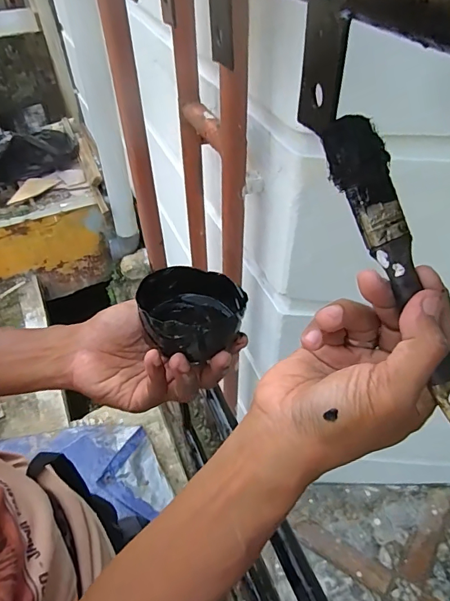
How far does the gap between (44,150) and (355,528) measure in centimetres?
217.0

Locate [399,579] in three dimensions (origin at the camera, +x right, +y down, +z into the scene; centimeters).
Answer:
(46.1, 74.0, 110.5)

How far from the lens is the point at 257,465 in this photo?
9.02 inches

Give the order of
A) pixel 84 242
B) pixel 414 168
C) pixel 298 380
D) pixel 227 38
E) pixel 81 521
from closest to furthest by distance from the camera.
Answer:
1. pixel 298 380
2. pixel 227 38
3. pixel 81 521
4. pixel 414 168
5. pixel 84 242

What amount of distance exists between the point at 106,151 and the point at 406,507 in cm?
209.0

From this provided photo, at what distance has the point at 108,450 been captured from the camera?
143.5 cm

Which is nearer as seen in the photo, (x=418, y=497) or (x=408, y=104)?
(x=408, y=104)

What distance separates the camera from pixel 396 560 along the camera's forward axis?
1.13 m

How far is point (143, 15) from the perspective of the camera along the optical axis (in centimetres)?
95.6

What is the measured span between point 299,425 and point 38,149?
2.33 meters

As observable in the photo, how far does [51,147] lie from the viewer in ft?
7.26

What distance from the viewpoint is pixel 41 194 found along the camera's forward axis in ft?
6.94

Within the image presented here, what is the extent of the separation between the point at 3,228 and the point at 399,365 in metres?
2.08

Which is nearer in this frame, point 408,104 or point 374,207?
point 374,207

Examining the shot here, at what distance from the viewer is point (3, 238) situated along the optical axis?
6.411 ft

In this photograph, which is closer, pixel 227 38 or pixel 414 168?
pixel 227 38

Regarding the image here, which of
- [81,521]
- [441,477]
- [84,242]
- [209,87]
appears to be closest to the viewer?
[81,521]

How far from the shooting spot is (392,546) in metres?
1.16

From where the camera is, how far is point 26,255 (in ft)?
6.71

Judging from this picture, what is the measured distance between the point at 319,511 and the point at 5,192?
204.4 centimetres

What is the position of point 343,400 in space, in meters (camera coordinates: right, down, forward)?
(0.057, 0.049, 0.205)

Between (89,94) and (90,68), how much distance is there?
128 mm

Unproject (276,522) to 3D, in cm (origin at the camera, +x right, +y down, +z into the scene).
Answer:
(2.8, 12.1, 22.7)
